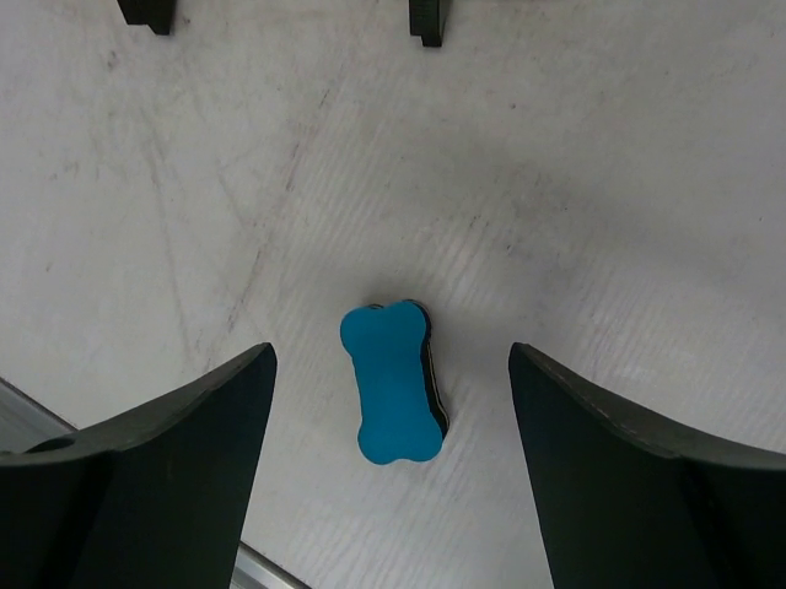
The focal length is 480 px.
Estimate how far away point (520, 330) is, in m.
0.23
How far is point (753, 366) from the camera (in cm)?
20.7
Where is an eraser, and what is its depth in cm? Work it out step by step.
Position in the image: (393, 382)
Opposite edges: (382, 306), (408, 459)
Apparent span = √((408 - 382)² + (459 - 306)²) = 155 px
True span ≈ 7.0 cm
Depth = focal length · true span / apparent span = 480 · 7.0 / 155 = 21.7 cm
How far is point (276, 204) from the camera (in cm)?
24.8
